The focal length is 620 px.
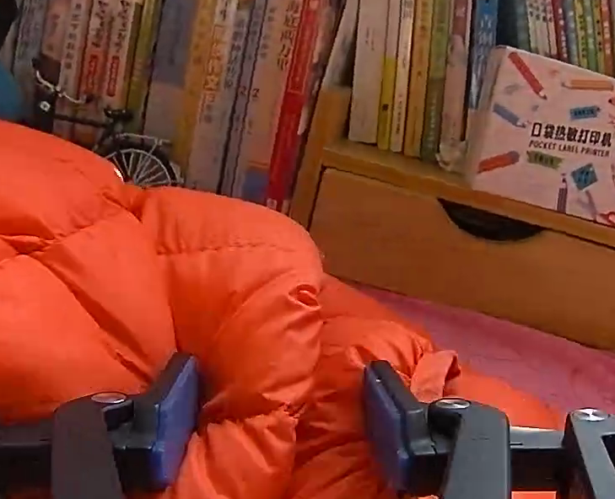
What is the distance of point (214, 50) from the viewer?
17.11 inches

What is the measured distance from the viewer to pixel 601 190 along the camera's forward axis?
37.8cm

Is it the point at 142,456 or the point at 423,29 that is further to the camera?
the point at 423,29

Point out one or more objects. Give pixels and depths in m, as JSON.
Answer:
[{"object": "wooden drawer shelf", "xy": [563, 269], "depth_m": 0.391}]

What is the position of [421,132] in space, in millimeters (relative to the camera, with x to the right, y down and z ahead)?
(84, -85, 455)

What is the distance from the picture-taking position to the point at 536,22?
42.3 centimetres

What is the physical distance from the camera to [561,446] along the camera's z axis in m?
0.090

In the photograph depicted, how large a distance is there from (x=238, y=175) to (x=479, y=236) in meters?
0.176

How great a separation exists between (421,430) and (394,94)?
386 millimetres

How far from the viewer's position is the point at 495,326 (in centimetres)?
39.4

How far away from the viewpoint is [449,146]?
44.3cm

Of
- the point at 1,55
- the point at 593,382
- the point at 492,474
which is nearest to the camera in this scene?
the point at 492,474

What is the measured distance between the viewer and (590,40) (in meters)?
0.416

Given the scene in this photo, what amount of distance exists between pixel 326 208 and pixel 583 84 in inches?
7.26

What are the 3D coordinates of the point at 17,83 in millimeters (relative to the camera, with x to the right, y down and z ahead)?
(-216, -123, 426)

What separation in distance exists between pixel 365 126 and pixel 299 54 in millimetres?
92

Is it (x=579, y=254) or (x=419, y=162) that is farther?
(x=419, y=162)

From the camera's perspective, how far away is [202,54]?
0.445 m
